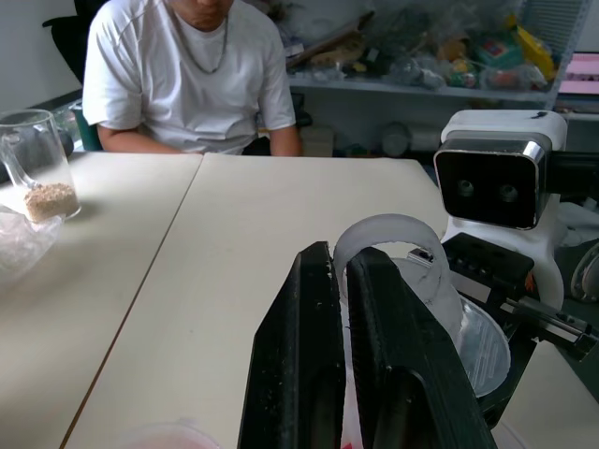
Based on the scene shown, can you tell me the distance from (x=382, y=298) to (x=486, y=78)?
4.953ft

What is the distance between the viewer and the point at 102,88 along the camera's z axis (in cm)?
84.4

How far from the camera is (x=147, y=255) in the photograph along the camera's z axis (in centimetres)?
40.1

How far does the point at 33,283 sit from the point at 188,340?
7.06 inches

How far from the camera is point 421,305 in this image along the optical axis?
7.2 centimetres

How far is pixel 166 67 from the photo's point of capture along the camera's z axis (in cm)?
84.7

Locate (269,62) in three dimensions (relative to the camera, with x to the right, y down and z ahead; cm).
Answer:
(-7.6, -40.7, 90.9)

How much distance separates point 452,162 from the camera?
6.10 inches

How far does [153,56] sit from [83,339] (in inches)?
28.81

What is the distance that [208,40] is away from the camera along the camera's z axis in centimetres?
82.9

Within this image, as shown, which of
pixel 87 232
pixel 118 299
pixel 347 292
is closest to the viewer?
pixel 347 292

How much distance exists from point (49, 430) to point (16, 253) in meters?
0.208

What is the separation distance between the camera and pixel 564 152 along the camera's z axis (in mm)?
142

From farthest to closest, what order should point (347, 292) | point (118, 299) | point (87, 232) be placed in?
1. point (87, 232)
2. point (118, 299)
3. point (347, 292)

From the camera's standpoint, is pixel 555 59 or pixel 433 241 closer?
pixel 433 241

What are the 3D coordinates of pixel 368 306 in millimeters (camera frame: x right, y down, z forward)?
(13, 15, 69)

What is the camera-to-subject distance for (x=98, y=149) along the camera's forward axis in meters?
0.971

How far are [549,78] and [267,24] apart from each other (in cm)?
106.4

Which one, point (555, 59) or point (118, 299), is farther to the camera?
point (555, 59)

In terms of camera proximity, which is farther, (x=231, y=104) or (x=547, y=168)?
(x=231, y=104)

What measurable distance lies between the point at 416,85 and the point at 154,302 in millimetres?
1290

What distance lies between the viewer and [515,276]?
148 millimetres

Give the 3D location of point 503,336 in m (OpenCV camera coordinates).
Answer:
(0.074, 0.040, 0.132)
